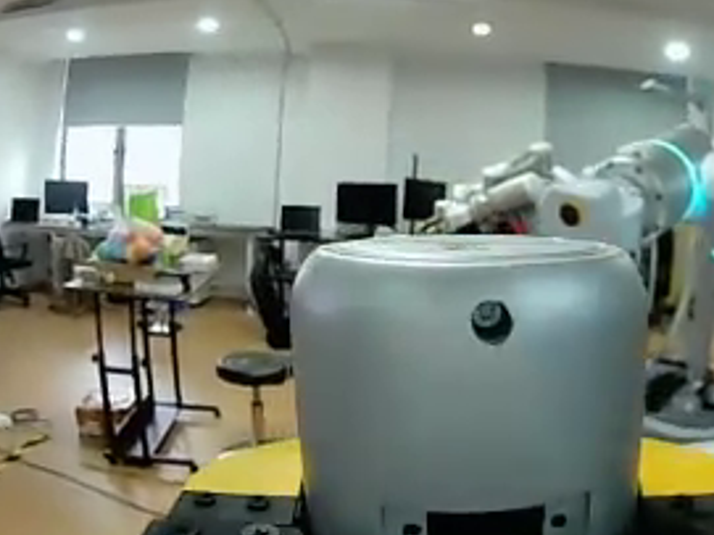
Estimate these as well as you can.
farther from lens, the probe seen at x=472, y=446 or the spot at pixel x=530, y=125: The spot at pixel x=530, y=125
depth of the spot at pixel x=615, y=64: 4.29 metres
camera range to the spot at pixel x=580, y=9: 3.61 metres
the spot at pixel x=191, y=433 distance from lens: 2.48 metres
the spot at pixel x=22, y=93 distance from viewpoint: 4.62 metres
